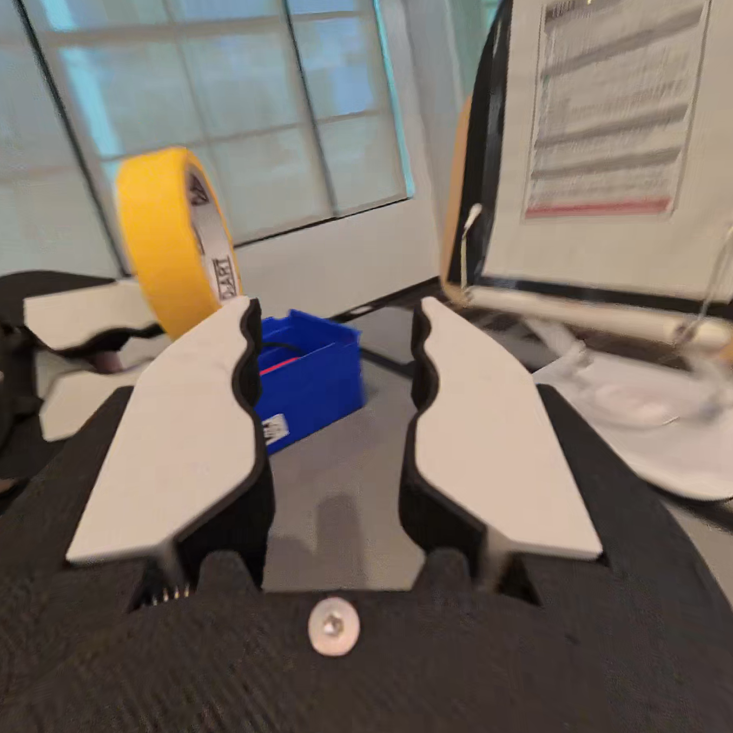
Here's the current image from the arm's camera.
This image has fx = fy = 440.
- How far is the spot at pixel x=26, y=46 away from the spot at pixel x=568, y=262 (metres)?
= 3.11
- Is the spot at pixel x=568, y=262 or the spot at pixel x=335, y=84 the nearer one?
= spot at pixel x=568, y=262
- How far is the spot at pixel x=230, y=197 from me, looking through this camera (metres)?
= 2.82
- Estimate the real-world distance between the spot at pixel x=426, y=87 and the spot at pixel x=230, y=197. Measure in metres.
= 1.74
